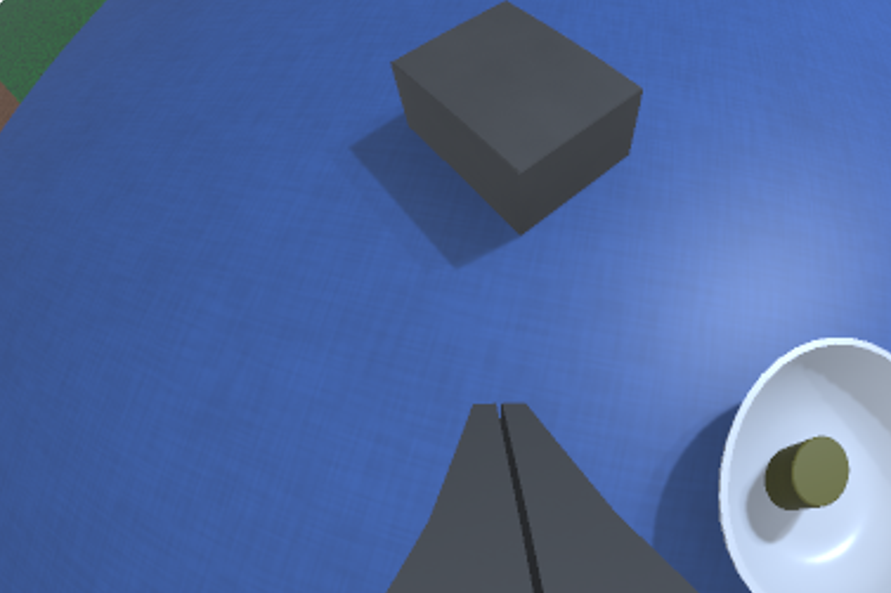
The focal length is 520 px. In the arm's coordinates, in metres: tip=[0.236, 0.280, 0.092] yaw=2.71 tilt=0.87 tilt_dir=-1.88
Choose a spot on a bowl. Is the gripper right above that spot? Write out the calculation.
Bowl: pixel (880, 497)
Where the gripper would land if it went straight down: (509, 471)
Error right in the picture ≈ 0.164 m
Error up in the picture ≈ -0.038 m
Picture right, in the arm's axes = (cos(yaw), sin(yaw)) = (cos(2.71), sin(2.71)) = (-0.908, 0.418)
Picture up, in the arm's axes = (-sin(yaw), cos(yaw)) = (-0.418, -0.908)
Move = error right × picture right + error up × picture up = 0.164 × (-0.908, 0.418) + (-0.038) × (-0.418, -0.908) = (-0.133, 0.103) m
Target = tip + move = (0.236, 0.280) + (-0.133, 0.103) = (0.103, 0.383) m
Length of the move = √((-0.133)² + 0.103²) = 0.168 m
Lined up (within 0.02 m)? 0.168 ≥ 0.02, so no
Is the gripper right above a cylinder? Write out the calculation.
Cylinder: pixel (807, 473)
Where the gripper would land if it went straight down: (509, 471)
Error right in the picture ≈ 0.112 m
Error up in the picture ≈ -0.018 m
Picture right, in the arm's axes = (cos(yaw), sin(yaw)) = (cos(2.71), sin(2.71)) = (-0.908, 0.418)
Picture up, in the arm's axes = (-sin(yaw), cos(yaw)) = (-0.418, -0.908)
Move = error right × picture right + error up × picture up = 0.112 × (-0.908, 0.418) + (-0.018) × (-0.418, -0.908) = (-0.094, 0.063) m
Target = tip + move = (0.236, 0.280) + (-0.094, 0.063) = (0.142, 0.343) m
Length of the move = √((-0.094)² + 0.063²) = 0.113 m
Lined up (within 0.02 m)? 0.113 ≥ 0.02, so no
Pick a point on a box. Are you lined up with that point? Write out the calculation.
Box: pixel (518, 112)
Where the gripper would land if it went straight down: (509, 471)
Error right in the picture ≈ 0.014 m
Error up in the picture ≈ 0.141 m
Picture right, in the arm's axes = (cos(yaw), sin(yaw)) = (cos(2.71), sin(2.71)) = (-0.908, 0.418)
Picture up, in the arm's axes = (-sin(yaw), cos(yaw)) = (-0.418, -0.908)
Move = error right × picture right + error up × picture up = 0.014 × (-0.908, 0.418) + 0.141 × (-0.418, -0.908) = (-0.072, -0.122) m
Target = tip + move = (0.236, 0.280) + (-0.072, -0.122) = (0.164, 0.158) m
Length of the move = √((-0.072)² + (-0.122)²) = 0.142 m
Lined up (within 0.02 m)? 0.142 ≥ 0.02, so no
